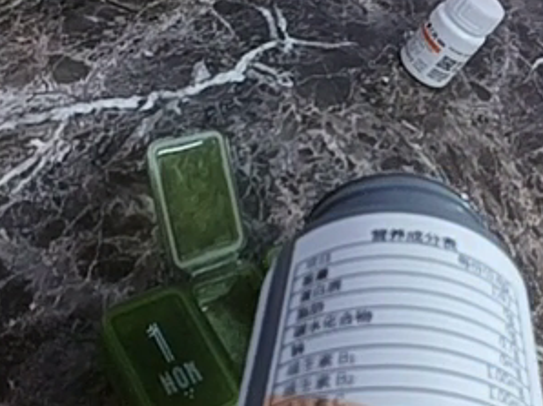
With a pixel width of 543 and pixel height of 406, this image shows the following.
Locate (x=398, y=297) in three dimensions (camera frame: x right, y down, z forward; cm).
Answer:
(1.8, 1.4, 8.7)

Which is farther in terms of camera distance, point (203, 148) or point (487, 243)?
point (203, 148)

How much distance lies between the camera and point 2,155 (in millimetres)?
204

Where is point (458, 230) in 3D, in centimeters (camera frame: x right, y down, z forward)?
(3.0, 0.4, 9.9)

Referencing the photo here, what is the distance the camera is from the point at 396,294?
0.289ft

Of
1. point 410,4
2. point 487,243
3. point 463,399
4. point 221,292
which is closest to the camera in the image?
point 463,399

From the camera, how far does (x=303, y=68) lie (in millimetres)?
300

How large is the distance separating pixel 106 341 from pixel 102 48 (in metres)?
0.135

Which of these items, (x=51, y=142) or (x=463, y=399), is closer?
(x=463, y=399)

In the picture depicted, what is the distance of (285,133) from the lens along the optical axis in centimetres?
26.9

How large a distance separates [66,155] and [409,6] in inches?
10.19

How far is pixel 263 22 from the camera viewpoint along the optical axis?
306mm

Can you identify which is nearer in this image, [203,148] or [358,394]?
[358,394]

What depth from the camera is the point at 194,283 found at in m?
0.193

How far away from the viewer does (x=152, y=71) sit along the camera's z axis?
0.835ft

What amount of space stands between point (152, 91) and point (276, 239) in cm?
7.8

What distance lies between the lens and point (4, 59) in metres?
0.225

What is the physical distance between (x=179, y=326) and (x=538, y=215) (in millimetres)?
231

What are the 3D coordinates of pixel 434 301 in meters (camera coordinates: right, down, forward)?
(0.023, 0.014, 0.087)

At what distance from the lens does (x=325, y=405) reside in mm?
77

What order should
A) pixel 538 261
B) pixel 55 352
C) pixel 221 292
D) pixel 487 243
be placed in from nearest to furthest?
1. pixel 487 243
2. pixel 55 352
3. pixel 221 292
4. pixel 538 261

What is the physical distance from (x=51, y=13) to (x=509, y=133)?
26.3 centimetres

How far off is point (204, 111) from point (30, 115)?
7.3 centimetres
